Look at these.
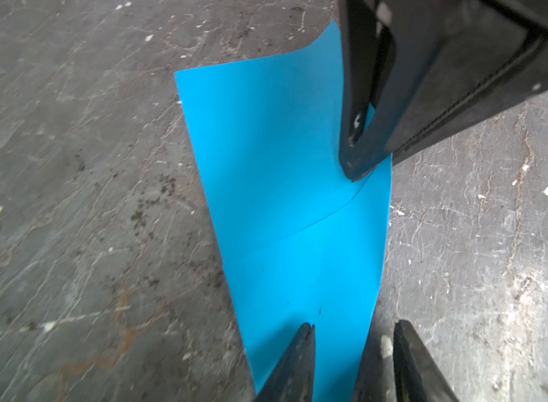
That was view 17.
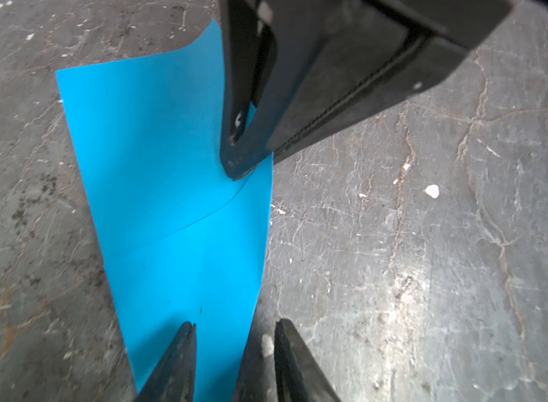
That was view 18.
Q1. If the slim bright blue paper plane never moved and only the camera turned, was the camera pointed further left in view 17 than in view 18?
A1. yes

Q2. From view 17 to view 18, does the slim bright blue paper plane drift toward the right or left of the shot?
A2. left

